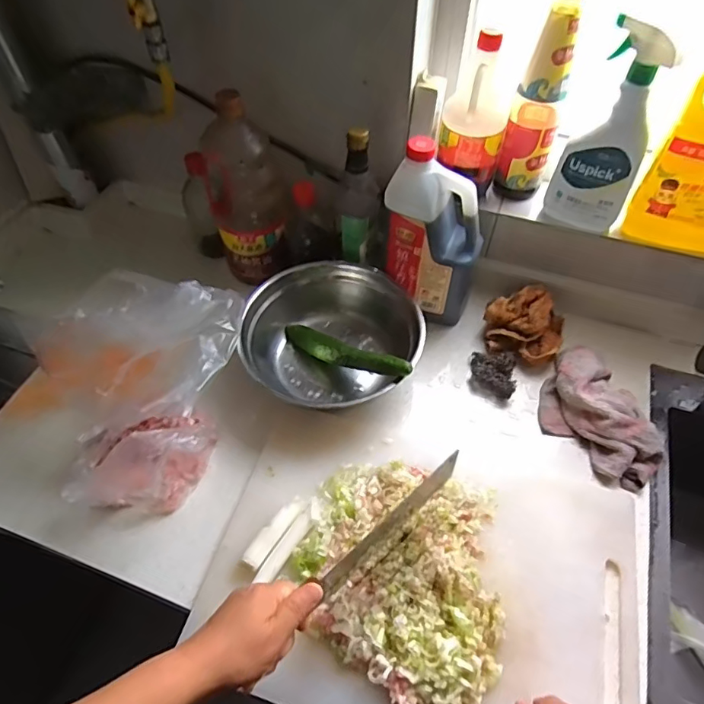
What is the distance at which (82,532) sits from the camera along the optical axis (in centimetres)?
61.5

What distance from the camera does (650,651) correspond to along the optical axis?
0.539m

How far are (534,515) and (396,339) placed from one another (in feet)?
0.992

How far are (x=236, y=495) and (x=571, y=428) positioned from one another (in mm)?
459

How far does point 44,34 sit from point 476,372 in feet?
2.775

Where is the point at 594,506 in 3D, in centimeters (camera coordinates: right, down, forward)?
(30.2, 19.3, 62.4)

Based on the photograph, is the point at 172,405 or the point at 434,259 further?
the point at 434,259

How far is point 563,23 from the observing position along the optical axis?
1.962ft

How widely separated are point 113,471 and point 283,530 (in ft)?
0.702

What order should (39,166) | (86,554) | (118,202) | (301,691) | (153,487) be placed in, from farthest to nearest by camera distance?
(118,202)
(39,166)
(86,554)
(153,487)
(301,691)

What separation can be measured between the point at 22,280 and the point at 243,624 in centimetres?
86.2

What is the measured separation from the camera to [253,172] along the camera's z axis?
0.702 meters

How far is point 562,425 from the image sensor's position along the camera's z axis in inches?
27.35

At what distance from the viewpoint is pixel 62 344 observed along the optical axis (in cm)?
60.4

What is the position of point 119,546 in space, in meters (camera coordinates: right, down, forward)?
(-0.284, 0.237, 0.606)

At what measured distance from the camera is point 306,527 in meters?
0.581

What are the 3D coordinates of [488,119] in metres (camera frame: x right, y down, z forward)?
(0.182, -0.310, 0.666)

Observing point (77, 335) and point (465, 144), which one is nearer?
point (77, 335)

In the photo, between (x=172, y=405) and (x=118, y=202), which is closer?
(x=172, y=405)

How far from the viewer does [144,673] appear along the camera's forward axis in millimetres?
367

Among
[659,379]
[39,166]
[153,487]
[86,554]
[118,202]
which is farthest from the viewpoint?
[118,202]

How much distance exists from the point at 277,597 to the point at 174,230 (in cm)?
93.1

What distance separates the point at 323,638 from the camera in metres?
0.526
